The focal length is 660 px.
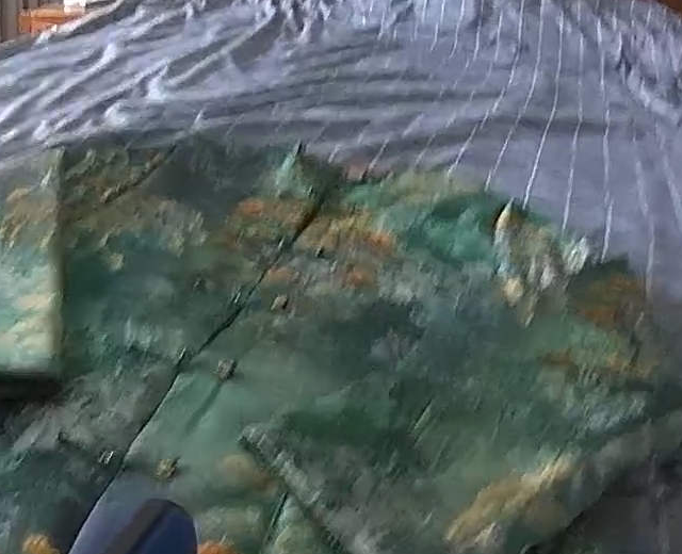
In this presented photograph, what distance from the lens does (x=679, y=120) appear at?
1169 millimetres

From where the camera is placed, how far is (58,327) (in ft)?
1.503

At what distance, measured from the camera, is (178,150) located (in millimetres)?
726

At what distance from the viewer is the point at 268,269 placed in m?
0.589

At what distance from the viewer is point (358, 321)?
0.516 meters

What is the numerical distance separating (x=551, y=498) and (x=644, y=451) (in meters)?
0.074

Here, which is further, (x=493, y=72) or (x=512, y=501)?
(x=493, y=72)

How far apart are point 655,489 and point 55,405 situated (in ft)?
1.364

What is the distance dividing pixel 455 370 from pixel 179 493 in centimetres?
19.7

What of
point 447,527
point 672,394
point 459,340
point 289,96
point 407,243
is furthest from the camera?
point 289,96

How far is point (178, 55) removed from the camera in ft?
4.016

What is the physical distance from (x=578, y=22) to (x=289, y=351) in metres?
1.363

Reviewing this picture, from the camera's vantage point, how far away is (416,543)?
1.010 feet

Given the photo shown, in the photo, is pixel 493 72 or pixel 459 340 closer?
pixel 459 340

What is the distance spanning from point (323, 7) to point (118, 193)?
1.174 meters

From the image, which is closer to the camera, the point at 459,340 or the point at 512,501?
the point at 512,501

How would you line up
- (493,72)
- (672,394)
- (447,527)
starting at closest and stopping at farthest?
(447,527)
(672,394)
(493,72)

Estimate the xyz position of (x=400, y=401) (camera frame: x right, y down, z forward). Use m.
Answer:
(0.036, 0.077, 0.401)

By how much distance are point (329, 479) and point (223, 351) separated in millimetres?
159

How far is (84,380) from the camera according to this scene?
0.428 metres

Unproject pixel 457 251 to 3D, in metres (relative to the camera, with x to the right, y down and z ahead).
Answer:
(0.109, -0.024, 0.607)

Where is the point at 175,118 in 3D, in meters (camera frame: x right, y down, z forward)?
(-0.246, -0.228, 0.917)

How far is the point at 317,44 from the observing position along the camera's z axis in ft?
4.612
